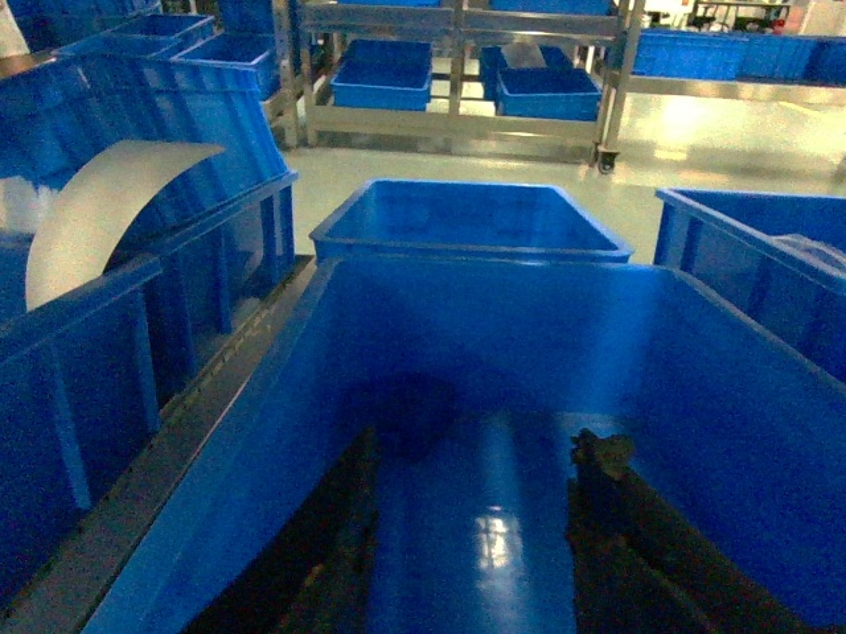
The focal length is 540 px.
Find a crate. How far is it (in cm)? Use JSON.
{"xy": [444, 218], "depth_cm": 91.8}
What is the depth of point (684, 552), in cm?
6.8
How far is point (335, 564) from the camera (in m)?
0.068
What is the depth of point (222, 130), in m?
0.685
